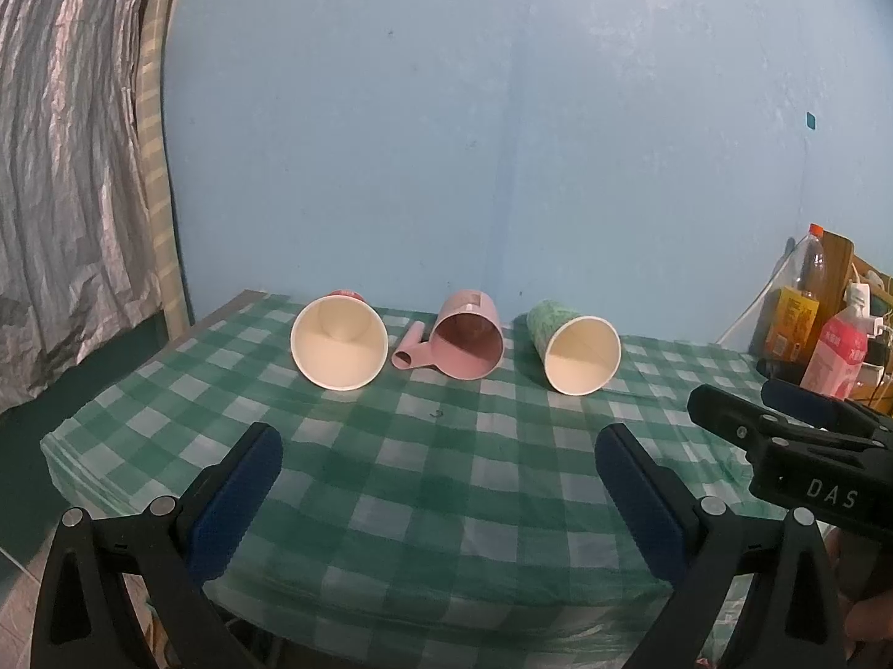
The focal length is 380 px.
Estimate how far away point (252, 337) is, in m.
0.40
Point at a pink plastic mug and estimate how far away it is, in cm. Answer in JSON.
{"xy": [467, 341], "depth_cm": 41.3}
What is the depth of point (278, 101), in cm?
43.6
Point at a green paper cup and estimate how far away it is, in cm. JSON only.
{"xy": [573, 346], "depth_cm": 42.0}
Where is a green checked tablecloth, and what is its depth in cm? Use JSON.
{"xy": [440, 472], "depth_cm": 25.5}
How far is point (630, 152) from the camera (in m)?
0.44
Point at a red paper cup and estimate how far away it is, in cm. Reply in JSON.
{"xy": [339, 340], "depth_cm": 36.5}
